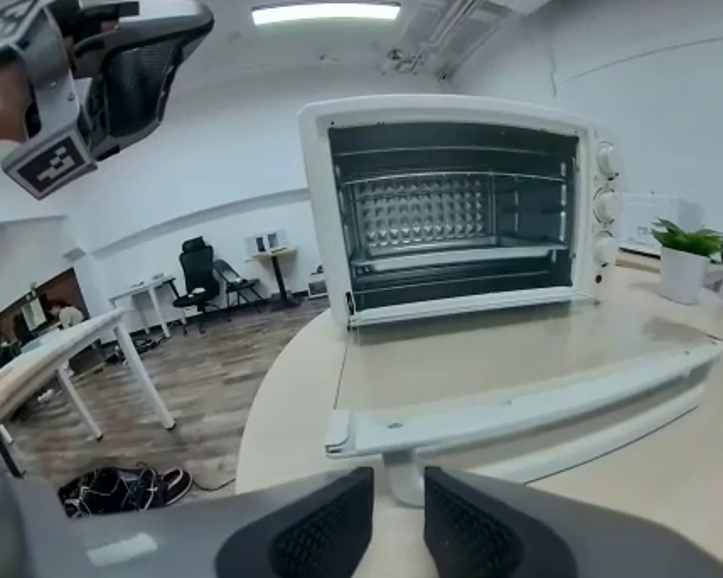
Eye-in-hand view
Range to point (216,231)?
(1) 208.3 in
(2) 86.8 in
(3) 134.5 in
(3)

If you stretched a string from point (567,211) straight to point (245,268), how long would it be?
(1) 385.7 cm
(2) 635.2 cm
(1)

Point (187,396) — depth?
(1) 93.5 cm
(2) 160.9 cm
(2)

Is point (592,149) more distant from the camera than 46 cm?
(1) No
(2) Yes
(1)

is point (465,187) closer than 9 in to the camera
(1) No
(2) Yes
(1)

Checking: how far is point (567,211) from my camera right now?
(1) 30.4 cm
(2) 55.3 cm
(1)

